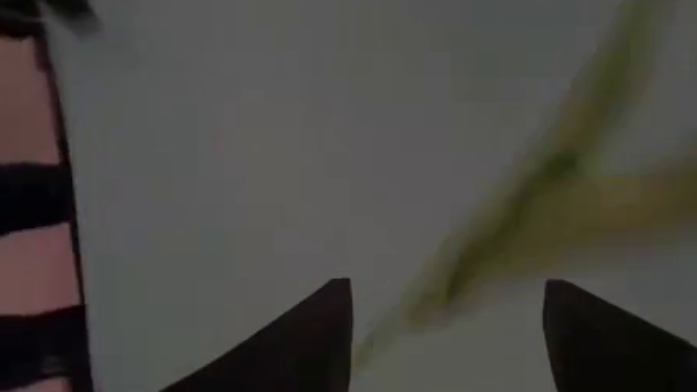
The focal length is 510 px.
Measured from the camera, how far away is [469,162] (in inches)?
8.76

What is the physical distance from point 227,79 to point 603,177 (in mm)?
199

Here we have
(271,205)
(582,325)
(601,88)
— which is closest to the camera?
(582,325)

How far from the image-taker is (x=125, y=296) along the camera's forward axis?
0.323 meters

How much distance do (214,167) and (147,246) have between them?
6.9 cm

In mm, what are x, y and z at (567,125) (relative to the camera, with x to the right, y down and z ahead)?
(90, -29, 203)

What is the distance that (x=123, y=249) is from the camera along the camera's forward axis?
12.78 inches

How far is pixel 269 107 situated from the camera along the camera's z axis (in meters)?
0.275

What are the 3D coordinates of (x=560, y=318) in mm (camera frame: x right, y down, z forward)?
(40, 23, 91)

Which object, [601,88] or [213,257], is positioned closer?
[601,88]

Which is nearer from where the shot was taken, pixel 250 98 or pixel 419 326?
pixel 419 326

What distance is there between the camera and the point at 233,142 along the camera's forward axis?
0.285 meters

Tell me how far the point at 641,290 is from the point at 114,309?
0.966 ft

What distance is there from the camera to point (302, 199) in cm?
26.4

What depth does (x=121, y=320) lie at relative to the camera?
324 millimetres

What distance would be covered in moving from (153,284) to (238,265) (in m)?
0.064

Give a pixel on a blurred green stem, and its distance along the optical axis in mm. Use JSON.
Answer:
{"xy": [557, 177], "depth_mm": 204}

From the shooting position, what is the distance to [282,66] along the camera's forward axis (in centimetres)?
27.1
